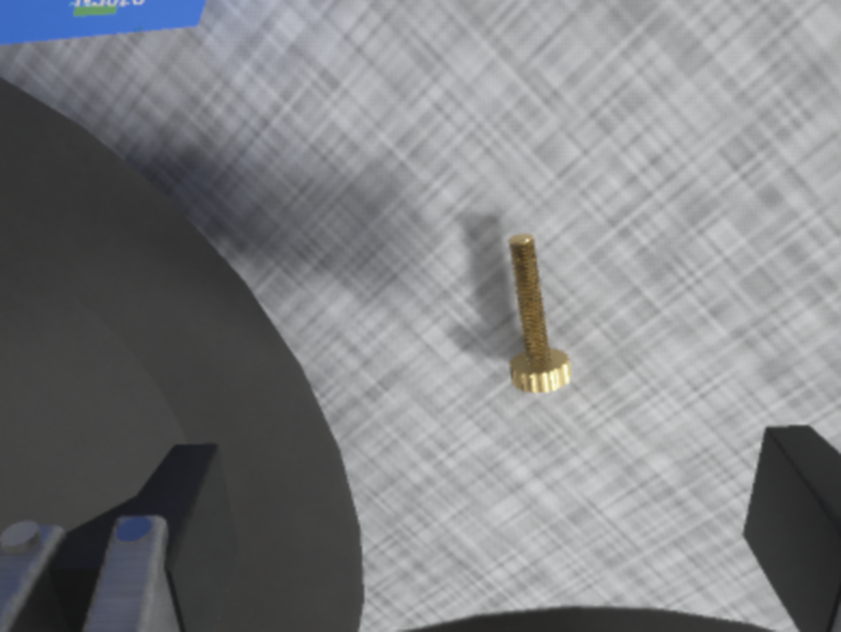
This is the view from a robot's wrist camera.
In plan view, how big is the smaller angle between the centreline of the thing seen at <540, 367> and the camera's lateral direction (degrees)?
roughly 79°

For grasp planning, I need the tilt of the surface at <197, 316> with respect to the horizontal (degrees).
roughly 24°

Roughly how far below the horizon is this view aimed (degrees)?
roughly 63°

